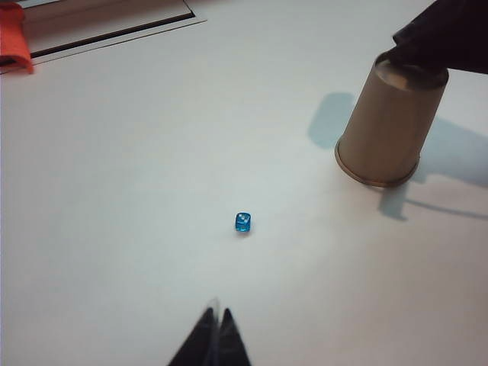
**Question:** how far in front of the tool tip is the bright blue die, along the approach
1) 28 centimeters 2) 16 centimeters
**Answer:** 2)

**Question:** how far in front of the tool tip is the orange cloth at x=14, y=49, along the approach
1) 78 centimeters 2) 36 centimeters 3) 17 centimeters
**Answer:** 2)

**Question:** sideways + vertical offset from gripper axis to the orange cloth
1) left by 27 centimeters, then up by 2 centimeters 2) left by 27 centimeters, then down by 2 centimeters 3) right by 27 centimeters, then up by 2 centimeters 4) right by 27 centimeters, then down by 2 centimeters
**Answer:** 1)

